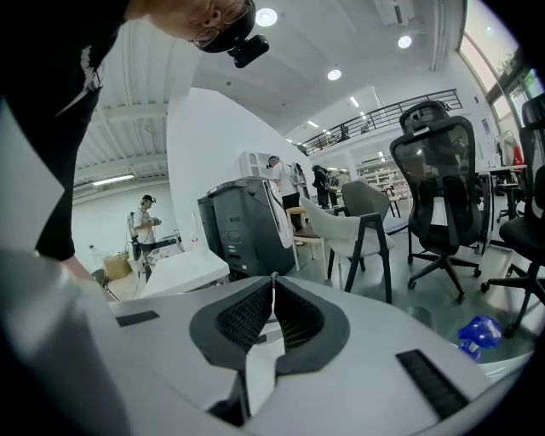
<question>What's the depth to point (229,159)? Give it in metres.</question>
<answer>2.34</answer>
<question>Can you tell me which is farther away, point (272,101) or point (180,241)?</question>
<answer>point (272,101)</answer>
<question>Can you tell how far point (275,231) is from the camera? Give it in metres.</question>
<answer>1.24</answer>
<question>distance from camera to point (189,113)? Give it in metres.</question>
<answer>1.16</answer>
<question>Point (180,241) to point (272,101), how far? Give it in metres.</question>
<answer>6.63</answer>
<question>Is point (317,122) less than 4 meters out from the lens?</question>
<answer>no</answer>
